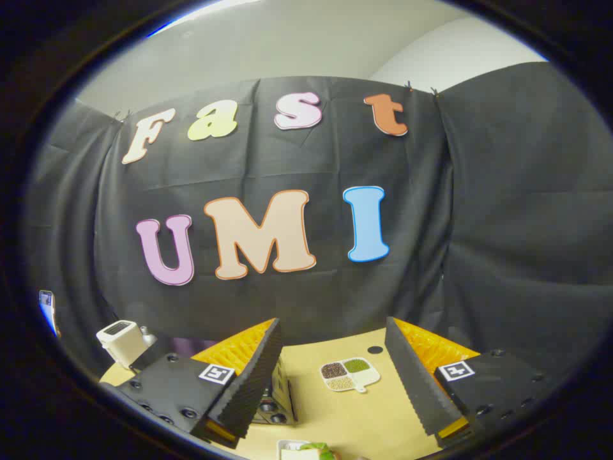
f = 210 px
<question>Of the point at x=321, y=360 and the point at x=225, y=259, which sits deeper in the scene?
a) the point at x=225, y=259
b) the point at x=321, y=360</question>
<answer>a) the point at x=225, y=259</answer>
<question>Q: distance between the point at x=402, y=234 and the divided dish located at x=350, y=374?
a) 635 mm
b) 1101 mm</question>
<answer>a) 635 mm</answer>
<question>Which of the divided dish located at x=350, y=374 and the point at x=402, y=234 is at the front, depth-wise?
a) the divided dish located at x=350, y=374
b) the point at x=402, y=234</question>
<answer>a) the divided dish located at x=350, y=374</answer>
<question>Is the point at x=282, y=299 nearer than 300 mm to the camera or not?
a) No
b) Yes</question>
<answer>a) No</answer>
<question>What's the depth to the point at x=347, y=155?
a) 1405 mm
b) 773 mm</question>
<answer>b) 773 mm</answer>
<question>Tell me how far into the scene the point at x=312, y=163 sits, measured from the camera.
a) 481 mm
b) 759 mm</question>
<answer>b) 759 mm</answer>
